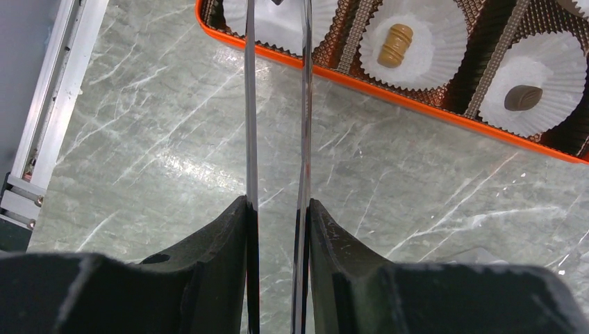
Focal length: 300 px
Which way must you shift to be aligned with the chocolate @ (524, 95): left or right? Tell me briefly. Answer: Hmm, right.
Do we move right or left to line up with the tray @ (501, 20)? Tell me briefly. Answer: From what I can see, right.
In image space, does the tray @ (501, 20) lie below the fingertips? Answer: No.
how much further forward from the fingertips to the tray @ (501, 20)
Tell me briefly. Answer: 14.0 centimeters or so.
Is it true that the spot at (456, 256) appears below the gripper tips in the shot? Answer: Yes.
